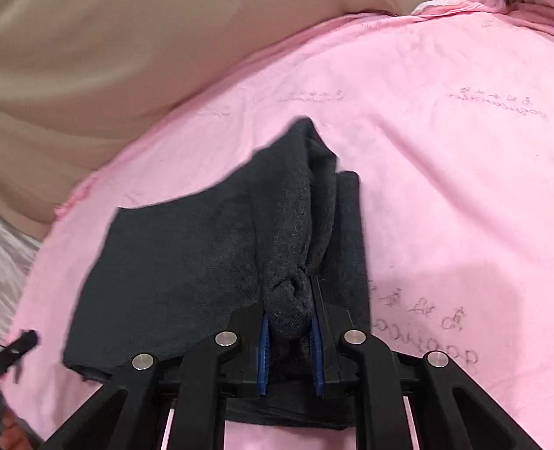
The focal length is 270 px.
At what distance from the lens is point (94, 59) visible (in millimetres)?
348

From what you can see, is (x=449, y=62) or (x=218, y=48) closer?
(x=449, y=62)

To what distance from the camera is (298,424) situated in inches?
4.47

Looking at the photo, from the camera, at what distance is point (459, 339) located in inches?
3.93

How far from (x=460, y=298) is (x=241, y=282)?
135 mm

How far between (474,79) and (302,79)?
0.778 feet

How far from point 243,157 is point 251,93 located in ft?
0.582

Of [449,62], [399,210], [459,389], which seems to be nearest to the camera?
[459,389]

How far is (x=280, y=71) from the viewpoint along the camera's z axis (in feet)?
1.316

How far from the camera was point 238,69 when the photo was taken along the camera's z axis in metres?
0.462

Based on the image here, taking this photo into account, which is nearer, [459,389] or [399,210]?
[459,389]

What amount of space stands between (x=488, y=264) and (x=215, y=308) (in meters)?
0.170

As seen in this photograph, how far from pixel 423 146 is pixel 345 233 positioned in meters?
0.094

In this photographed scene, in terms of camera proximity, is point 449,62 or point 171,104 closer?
point 449,62

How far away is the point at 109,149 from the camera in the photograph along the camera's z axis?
567 millimetres

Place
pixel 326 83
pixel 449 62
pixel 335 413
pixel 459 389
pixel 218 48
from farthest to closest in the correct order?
pixel 218 48
pixel 326 83
pixel 449 62
pixel 335 413
pixel 459 389

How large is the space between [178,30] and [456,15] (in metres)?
0.458

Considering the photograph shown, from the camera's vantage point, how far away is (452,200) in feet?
0.468

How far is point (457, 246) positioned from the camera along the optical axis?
127mm

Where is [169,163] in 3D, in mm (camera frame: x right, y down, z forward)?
(-182, -103, 424)

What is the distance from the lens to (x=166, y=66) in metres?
0.409

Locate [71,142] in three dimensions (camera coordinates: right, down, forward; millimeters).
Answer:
(-519, -200, 512)

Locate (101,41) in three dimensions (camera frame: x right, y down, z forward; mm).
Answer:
(-319, -321, 323)
